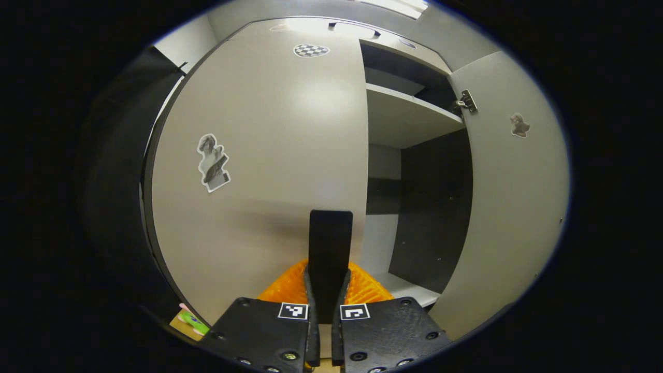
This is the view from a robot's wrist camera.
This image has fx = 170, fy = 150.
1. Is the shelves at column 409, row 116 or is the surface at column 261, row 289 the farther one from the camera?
Looks like the shelves at column 409, row 116.
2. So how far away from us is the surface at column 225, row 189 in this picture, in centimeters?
Approximately 13.1 cm.
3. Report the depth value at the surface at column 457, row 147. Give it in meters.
It's roughly 0.272 m from the lens.
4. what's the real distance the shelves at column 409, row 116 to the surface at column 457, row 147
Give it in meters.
0.136 m
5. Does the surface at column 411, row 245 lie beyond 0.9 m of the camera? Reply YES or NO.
NO
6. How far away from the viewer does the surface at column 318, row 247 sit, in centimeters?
11.6 cm from the camera.
